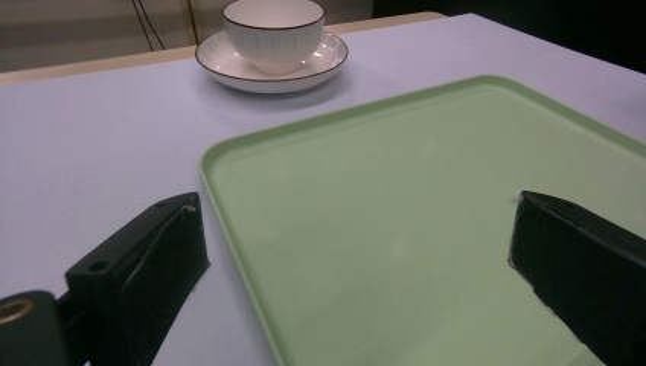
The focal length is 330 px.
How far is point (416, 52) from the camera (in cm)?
48.0
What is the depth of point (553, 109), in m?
0.362
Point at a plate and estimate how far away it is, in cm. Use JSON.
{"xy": [218, 57], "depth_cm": 41.4}
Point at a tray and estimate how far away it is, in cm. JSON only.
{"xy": [364, 194], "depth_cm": 25.6}
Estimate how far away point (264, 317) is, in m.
0.169
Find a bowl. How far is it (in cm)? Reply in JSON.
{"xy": [288, 17], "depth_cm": 40.9}
